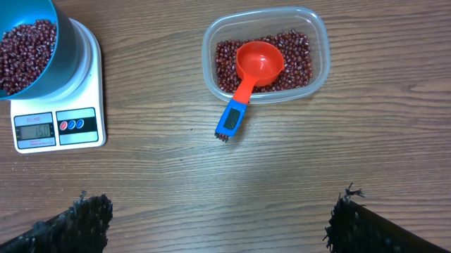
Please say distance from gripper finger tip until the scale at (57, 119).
about 385 millimeters
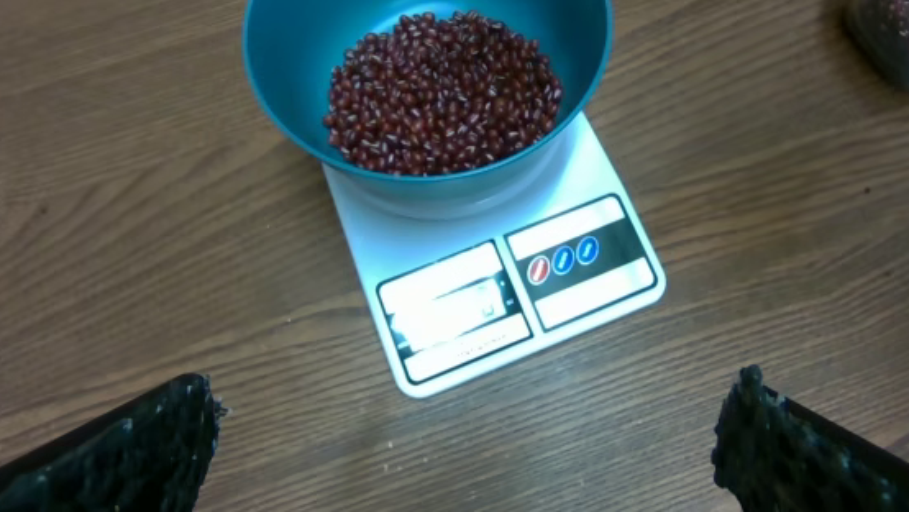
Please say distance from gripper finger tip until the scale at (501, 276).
about 188 millimeters
